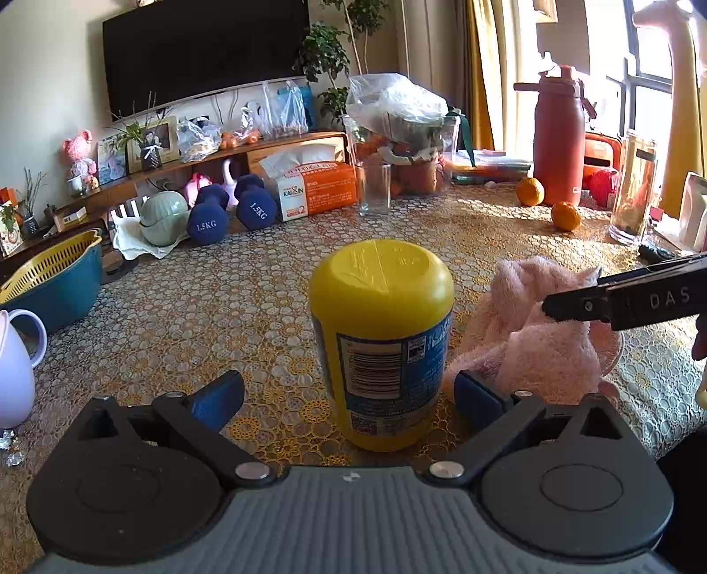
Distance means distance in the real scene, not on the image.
> Can you measure pixel (456, 265) to pixel (386, 37)?
roughly 1812 millimeters
> How far does pixel (232, 349) lie from the point of view of this shot?
roughly 271 millimeters
> Hey, which is nearer the camera, pixel (267, 418) or pixel (386, 37)?
pixel (267, 418)
